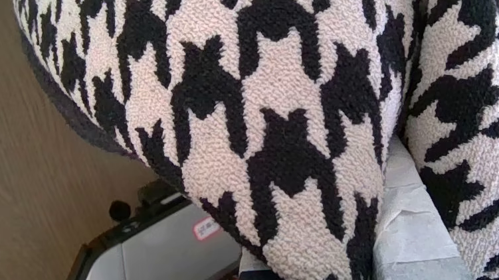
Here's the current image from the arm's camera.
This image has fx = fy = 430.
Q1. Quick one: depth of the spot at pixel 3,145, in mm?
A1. Maybe 669 mm.

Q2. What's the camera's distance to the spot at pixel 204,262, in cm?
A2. It's about 48.4 cm away.

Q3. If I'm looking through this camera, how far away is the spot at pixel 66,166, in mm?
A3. About 710 mm.

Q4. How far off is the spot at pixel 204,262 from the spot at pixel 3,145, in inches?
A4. ~14.9 in

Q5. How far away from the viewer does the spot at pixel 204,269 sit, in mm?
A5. The depth is 484 mm.

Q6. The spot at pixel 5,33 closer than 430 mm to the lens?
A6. no

